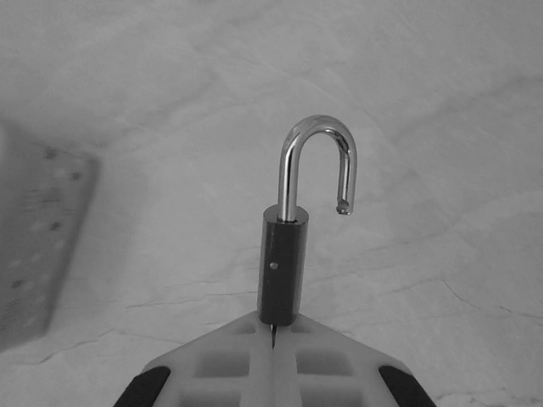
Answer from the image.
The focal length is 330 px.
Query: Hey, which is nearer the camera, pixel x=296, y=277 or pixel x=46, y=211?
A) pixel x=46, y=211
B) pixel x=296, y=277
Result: B
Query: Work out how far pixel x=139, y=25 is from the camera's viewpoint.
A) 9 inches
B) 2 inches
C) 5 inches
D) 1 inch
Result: A
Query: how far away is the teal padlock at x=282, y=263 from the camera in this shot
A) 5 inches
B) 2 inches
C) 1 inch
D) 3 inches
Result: D
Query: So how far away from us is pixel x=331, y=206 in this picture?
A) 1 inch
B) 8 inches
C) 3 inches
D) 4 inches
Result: B
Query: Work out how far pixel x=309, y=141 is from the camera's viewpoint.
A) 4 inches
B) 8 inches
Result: B
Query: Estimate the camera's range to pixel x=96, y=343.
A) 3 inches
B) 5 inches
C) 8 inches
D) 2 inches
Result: C
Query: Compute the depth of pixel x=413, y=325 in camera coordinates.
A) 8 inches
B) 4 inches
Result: A
